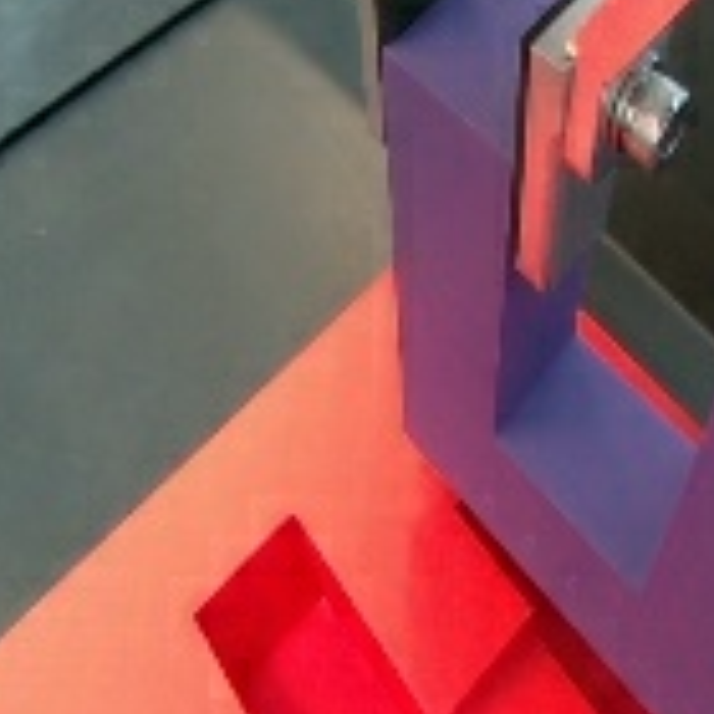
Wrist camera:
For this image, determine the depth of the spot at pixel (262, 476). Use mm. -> 237 millimeters from the camera.
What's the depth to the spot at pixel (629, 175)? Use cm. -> Somewhere near 30.4 centimeters.
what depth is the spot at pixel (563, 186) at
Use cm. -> Somewhere near 12.2 centimeters.
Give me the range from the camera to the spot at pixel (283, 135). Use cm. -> Approximately 37.6 centimeters.
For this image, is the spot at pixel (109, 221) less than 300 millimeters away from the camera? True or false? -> False
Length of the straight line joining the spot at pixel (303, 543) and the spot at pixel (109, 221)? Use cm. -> roughly 18.2 centimeters
